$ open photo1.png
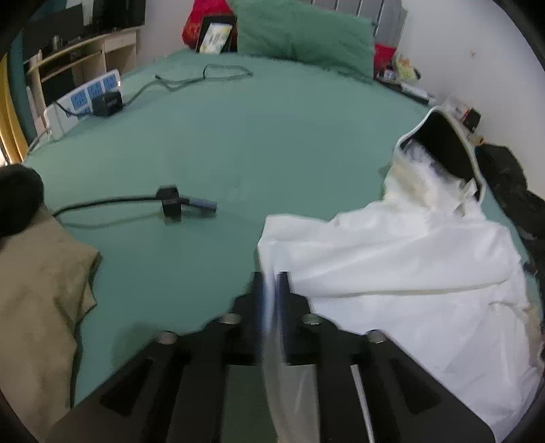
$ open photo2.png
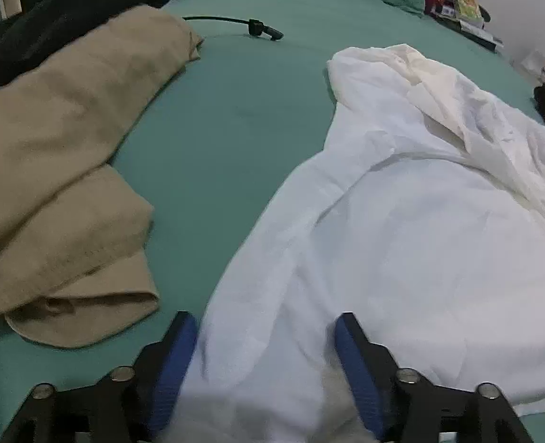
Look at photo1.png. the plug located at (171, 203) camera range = 5.5 inches.
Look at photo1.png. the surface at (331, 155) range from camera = 9.2 inches.
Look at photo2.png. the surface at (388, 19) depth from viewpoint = 22.5 inches.
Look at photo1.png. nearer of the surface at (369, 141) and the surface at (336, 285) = The surface at (336, 285).
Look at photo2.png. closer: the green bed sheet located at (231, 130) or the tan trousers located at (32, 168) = The tan trousers.
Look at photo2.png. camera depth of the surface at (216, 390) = 3.8 inches.
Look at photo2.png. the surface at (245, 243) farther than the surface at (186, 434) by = 2.1 inches.
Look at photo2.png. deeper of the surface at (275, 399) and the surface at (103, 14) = The surface at (103, 14).
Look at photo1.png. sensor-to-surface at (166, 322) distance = 4.1 inches.
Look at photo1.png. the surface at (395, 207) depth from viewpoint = 7.1 inches.
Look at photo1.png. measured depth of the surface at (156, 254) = 5.1 inches.
